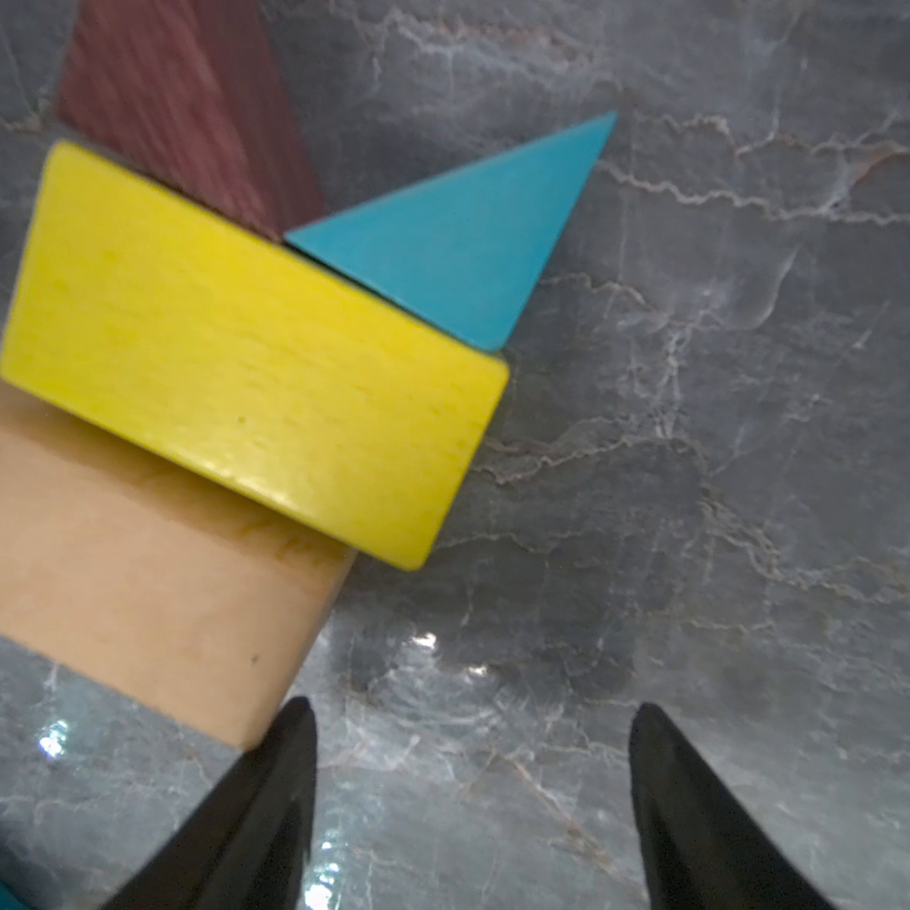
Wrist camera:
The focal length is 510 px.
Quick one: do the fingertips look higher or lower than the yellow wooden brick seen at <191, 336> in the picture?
lower

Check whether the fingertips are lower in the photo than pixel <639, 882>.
no

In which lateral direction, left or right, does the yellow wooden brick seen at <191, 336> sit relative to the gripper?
left

